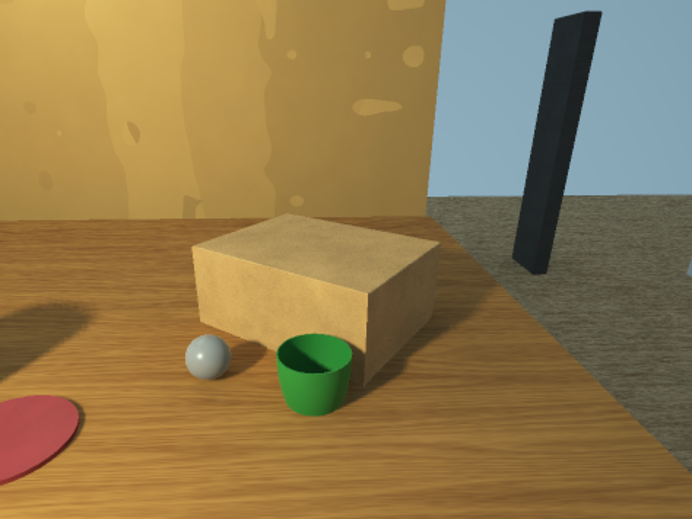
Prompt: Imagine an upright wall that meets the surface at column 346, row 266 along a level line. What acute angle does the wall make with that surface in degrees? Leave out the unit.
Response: 90

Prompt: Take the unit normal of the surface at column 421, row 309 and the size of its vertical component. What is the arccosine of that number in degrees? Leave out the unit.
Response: 90

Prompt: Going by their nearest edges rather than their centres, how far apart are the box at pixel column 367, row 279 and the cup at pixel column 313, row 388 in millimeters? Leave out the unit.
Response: 5

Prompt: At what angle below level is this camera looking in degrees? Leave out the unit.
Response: 21

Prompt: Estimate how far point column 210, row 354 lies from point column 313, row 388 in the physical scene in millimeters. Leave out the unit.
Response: 98

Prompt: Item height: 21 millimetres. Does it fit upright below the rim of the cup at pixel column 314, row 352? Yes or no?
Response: yes

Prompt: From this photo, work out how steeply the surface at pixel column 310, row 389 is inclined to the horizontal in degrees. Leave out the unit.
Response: 85

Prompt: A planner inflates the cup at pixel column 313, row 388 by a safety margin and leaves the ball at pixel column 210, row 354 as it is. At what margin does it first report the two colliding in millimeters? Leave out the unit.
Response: 49

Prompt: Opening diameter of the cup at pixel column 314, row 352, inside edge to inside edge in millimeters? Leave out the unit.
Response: 59

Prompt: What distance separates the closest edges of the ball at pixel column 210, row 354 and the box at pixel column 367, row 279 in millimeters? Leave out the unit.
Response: 45

